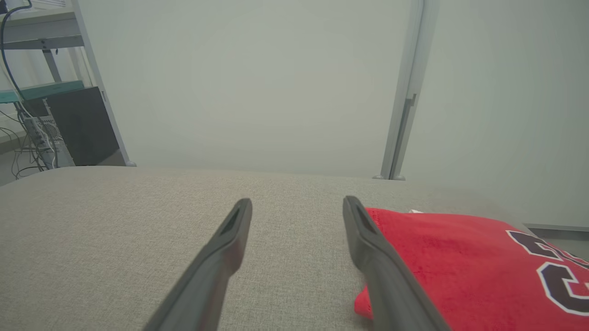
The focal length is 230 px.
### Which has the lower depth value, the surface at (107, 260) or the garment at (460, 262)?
The garment at (460, 262)

